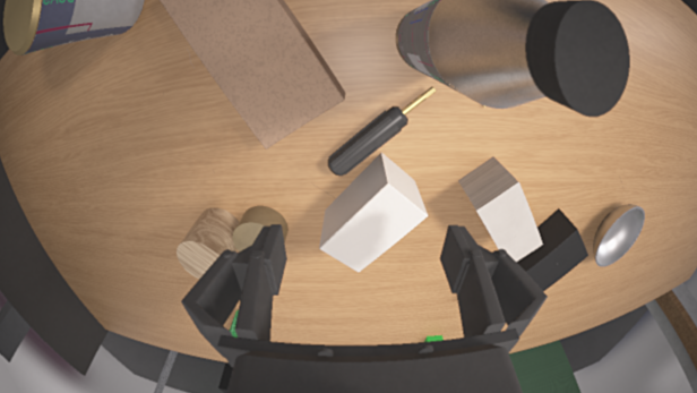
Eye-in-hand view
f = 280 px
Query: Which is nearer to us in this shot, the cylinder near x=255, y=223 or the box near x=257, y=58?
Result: The box
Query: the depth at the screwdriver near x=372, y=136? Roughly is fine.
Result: Approximately 21 cm
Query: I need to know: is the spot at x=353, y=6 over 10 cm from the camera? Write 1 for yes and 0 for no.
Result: 1
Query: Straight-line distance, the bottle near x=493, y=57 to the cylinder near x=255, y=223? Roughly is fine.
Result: Approximately 23 cm
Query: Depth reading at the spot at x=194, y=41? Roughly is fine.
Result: Approximately 16 cm
